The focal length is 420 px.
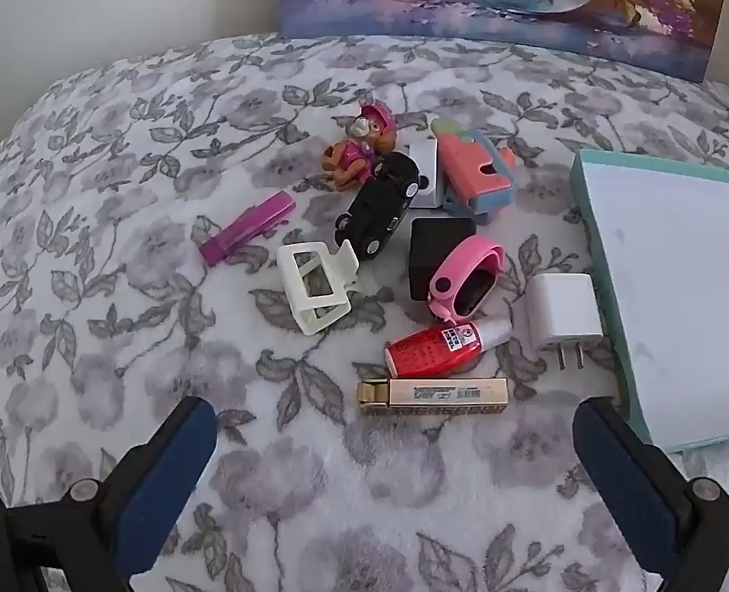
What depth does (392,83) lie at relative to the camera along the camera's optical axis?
1.301 ft

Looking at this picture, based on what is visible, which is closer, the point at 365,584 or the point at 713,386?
the point at 365,584

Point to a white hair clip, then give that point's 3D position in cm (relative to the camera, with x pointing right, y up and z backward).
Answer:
(316,286), at (-3.0, 0.6, -26.4)

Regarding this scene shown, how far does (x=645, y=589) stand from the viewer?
15.6 cm

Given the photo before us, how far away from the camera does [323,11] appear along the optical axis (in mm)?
445

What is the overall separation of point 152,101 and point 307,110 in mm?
226

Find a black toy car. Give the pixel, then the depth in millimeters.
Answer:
(379,212), 267 millimeters

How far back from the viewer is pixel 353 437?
0.23m

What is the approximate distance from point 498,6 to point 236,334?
46.9 cm

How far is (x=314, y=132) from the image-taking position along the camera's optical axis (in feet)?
1.20

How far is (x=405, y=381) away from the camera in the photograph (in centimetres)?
22.1

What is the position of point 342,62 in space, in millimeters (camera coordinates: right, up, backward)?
(-29, 267, -429)

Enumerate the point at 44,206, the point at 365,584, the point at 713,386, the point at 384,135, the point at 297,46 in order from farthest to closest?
the point at 297,46
the point at 44,206
the point at 384,135
the point at 713,386
the point at 365,584

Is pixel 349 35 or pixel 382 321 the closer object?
pixel 382 321

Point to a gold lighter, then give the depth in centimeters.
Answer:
[433,396], 21.6 centimeters

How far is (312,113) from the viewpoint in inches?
14.98

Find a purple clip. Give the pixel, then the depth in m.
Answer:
[248, 227], 0.302 m

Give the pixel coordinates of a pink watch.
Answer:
[467, 279]

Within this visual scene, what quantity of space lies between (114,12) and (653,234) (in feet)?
2.69

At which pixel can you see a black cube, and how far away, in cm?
(438,248), 24.5 cm

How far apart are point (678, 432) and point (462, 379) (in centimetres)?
14.9

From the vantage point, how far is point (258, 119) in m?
0.39

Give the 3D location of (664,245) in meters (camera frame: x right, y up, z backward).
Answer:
(0.235, 0.038, -0.268)
